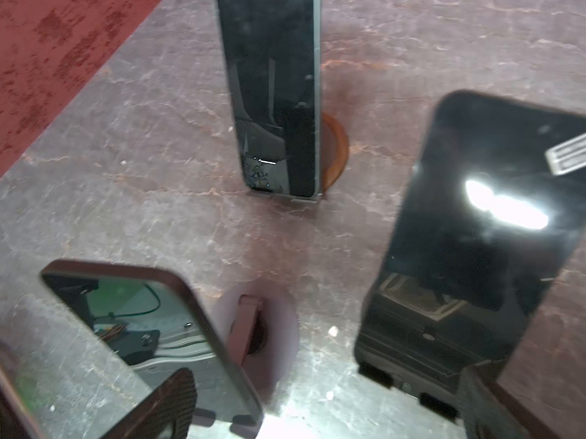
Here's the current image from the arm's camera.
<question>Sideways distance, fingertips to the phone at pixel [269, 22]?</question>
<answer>Left: 3.2 cm.</answer>
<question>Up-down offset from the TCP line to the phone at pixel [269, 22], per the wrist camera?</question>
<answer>Up: 11.9 cm.</answer>
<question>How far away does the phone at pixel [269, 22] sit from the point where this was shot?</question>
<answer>17.8 cm.</answer>
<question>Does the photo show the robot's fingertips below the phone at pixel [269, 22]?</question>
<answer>Yes.</answer>
